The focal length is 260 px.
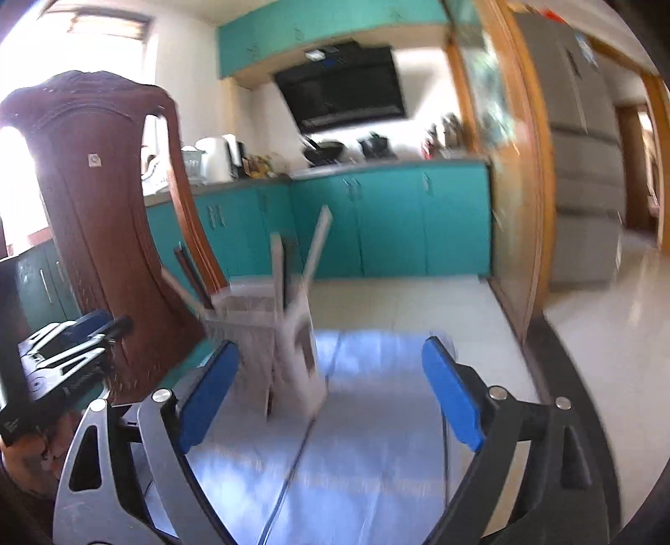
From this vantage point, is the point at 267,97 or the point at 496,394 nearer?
the point at 496,394

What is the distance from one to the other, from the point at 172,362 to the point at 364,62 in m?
1.89

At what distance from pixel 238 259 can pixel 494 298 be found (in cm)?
139.1

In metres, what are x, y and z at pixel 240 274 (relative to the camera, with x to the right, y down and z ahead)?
(-0.432, 0.013, 1.178)

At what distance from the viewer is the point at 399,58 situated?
1.48 meters

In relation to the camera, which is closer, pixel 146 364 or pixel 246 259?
pixel 146 364

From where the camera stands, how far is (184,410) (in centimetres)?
6.5

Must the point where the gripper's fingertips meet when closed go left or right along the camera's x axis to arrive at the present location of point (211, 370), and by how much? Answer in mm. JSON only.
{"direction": "left", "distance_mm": 49}

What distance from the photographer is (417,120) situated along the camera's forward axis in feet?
5.39

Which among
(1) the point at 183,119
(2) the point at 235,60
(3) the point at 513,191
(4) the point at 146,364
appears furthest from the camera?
(2) the point at 235,60

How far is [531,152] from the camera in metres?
0.66

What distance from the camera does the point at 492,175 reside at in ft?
3.99

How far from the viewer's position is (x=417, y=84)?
1534 millimetres

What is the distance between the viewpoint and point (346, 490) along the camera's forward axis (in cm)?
18.9

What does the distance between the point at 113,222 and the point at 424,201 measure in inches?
57.87

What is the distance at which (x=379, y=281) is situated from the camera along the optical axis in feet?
5.72

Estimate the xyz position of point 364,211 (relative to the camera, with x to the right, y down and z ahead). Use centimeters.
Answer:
(19.8, -37.1, 154.8)

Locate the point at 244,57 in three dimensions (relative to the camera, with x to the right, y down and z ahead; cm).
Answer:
(-67.4, -165.8, 139.8)

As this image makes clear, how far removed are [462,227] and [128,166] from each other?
156.2 cm

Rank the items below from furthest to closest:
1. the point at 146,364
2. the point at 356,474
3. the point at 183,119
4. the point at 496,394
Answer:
the point at 183,119 > the point at 146,364 > the point at 356,474 > the point at 496,394

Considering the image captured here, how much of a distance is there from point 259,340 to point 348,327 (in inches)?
40.69

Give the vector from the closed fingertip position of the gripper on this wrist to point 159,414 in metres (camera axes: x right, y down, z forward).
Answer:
(-0.054, 0.007, -0.072)

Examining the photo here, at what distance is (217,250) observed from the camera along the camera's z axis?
40.39 inches

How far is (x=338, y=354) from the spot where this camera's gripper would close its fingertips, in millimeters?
303

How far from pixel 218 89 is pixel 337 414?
89.08 inches

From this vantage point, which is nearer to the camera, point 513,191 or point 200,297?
point 200,297

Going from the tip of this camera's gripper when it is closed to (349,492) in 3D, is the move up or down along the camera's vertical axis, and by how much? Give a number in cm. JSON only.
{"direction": "down", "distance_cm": 18.2}
